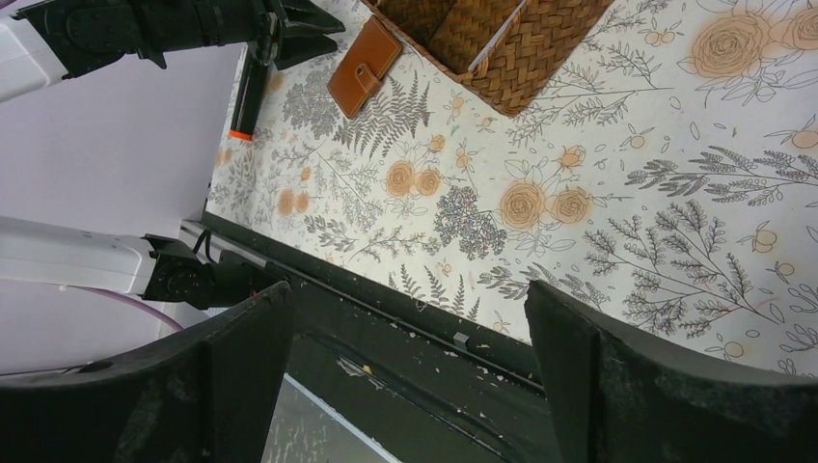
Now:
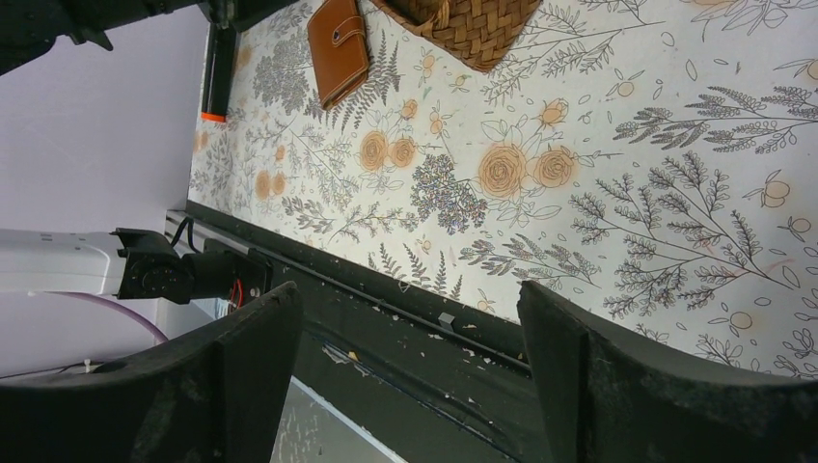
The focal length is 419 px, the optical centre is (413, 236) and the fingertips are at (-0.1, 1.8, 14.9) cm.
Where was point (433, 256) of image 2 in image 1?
[453, 278]
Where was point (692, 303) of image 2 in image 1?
[691, 332]
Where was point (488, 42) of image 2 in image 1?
[517, 92]
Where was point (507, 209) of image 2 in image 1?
[526, 240]
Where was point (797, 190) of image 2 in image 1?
[782, 239]
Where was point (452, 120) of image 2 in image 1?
[478, 157]
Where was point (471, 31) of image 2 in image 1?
[504, 82]
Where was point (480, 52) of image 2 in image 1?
[509, 100]
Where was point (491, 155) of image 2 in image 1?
[512, 191]
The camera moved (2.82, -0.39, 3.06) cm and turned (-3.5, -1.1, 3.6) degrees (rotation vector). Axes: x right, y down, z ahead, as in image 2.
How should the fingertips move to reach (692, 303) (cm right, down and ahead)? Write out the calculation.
Same point in image 1: (691, 332)
Lens distortion: small
With the camera's turn undone = (691, 332) rotated by (3.5, 1.1, -3.6) degrees = (704, 289)
Shift in y = 289 - 303 = -14 px
Pixels from centre = 289 - 236 = 53 px
Depth = (focal length * move down - pixels from centre * move ahead) / shift = (419 * (-0.39) - 53 * 3.06) / (-14) = (-163.41 - 162.18) / (-14) = -325.59 / (-14) = 23.3 cm
Right of the camera ≈ 15.8 cm
Down from the camera ≈ 3.8 cm
Offset = (right, down, depth) - fingertips = (15.8, 3.8, 23.3) - (-0.1, 1.8, 14.9) = (15.9, 2.0, 8.4) cm
Would the fingertips close on that exact spot? no
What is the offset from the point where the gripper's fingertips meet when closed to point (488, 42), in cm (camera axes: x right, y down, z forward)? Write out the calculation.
Same point in image 1: (517, 92)
Lens distortion: small
With the camera's turn undone = (517, 92) rotated by (3.5, 1.1, -3.6) degrees = (518, 55)
Shift in x = 518 - 488 = 30 px
Pixels from centre = 518 - 413 = 105 px
Depth = (focal length * move right - pixels from centre * move ahead) / shift = (419 * 2.82 - 105 * 3.06) / 30 = (1181.58 - 321.3) / 30 = 860.28 / 30 = 28.7 cm
Right of the camera = (x - centre x) * depth / focal length = (488 - 413) * 28.7 / 419 = 5.1 cm
Down from the camera = (y - centre y) * depth / focal length = (42 - 236) * 28.7 / 419 = -13.3 cm
Offset = (right, down, depth) - fingertips = (5.1, -13.3, 28.7) - (-0.1, 1.8, 14.9) = (5.2, -15.1, 13.8) cm
Would the fingertips close on that exact spot? no
